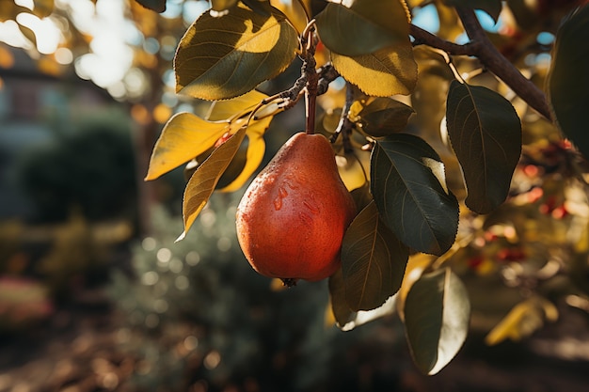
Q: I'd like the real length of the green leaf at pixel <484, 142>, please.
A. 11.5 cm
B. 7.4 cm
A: B.
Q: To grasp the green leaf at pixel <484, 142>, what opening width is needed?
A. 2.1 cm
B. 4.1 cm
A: B.
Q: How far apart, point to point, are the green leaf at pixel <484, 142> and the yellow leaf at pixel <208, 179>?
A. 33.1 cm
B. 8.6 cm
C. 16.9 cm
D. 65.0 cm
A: C.
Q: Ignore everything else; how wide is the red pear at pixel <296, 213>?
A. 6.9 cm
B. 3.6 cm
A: A.
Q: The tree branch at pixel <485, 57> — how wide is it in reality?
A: 1.4 cm.
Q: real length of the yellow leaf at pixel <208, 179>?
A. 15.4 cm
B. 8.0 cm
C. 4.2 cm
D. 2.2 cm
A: B.
